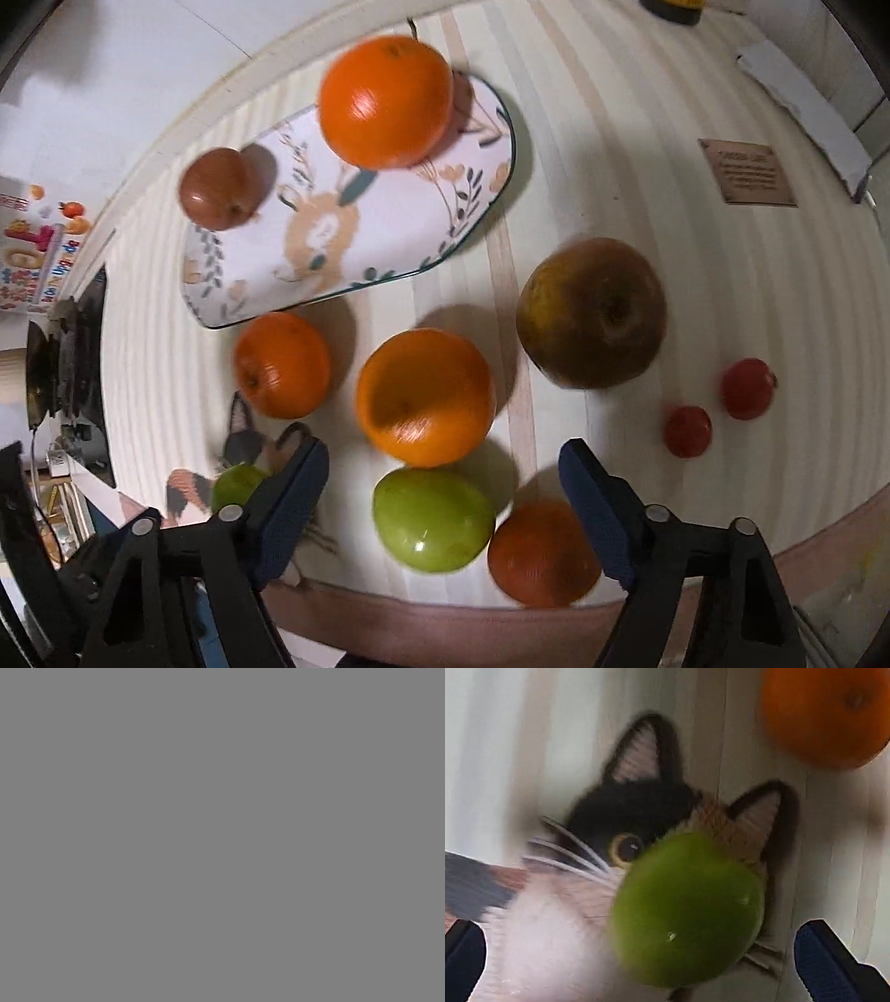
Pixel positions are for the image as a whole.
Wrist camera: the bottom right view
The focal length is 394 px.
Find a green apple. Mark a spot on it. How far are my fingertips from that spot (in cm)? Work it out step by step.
Where the fingertips would meet: pixel (637, 912), depth ≈ 13.1 cm
Green apple: pixel (688, 909), depth ≈ 12.6 cm
Ahead = object depth - fingertip depth = 12.6 - 13.1 = -0.5 cm
Right of the fingertips ≈ 1.7 cm
Down from the fingertips ≈ -0.2 cm
Distance = sqrt(ahead^2 + right^2 + down^2) = sqrt((-0.5)^2 + 1.7^2 + (-0.2)^2) = 1.8 cm
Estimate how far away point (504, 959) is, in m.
0.173
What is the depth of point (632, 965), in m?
0.136
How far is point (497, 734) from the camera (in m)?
0.176
